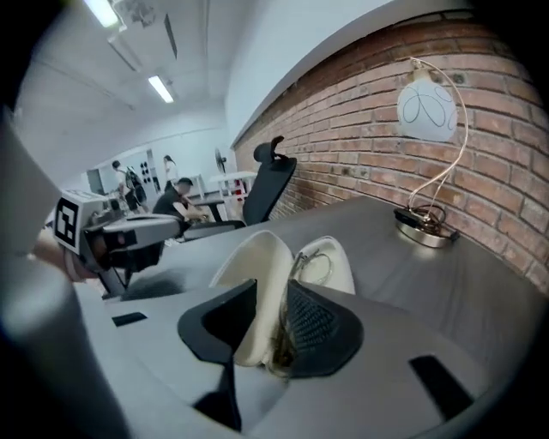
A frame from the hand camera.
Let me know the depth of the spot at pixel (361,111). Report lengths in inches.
The depth is 15.2 in.
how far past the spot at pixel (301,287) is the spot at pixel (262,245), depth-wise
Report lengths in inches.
Around 3.4 in, I think.
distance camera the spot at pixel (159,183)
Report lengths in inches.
Close to 130.0 in.
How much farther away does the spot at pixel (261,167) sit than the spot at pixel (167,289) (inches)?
35.8 in more distance.
